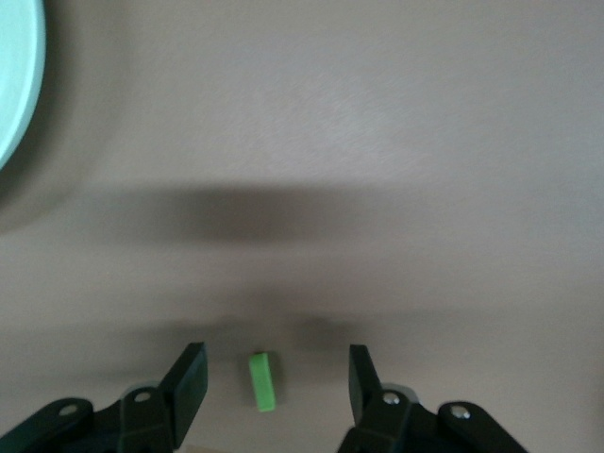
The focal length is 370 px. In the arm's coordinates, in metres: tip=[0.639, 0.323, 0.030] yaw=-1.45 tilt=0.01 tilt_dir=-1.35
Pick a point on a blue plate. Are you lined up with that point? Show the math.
Blue plate: pixel (22, 16)
Going straight down, the gripper lands at: (282, 330)
Error right in the picture ≈ -0.109 m
Error up in the picture ≈ 0.154 m
Picture right, in the arm's axes = (cos(yaw), sin(yaw)) = (cos(-1.45), sin(-1.45)) = (0.121, -0.993)
Picture up, in the arm's axes = (-sin(yaw), cos(yaw)) = (0.993, 0.121)
Move = error right × picture right + error up × picture up = -0.109 × (0.121, -0.993) + 0.154 × (0.993, 0.121) = (0.140, 0.127) m
New position = tip + move = (0.639, 0.323) + (0.140, 0.127) = (0.779, 0.450) m
Distance to move = √(0.140² + 0.127²) = 0.189 m
Lined up (within 0.02 m)? 0.189 ≥ 0.02, so no
